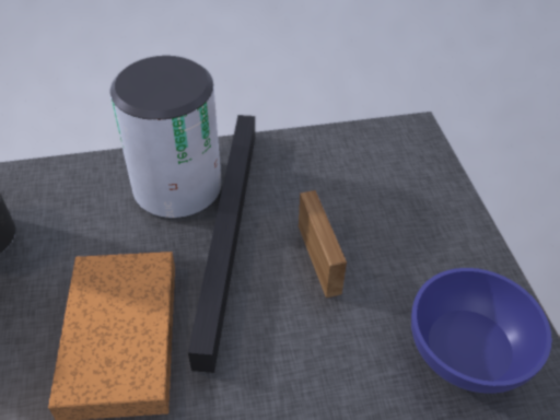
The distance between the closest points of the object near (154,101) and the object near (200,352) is 5 mm.
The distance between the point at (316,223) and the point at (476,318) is 131 mm.
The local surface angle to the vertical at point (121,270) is 90 degrees.
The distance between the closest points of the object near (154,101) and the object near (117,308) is 47 mm.
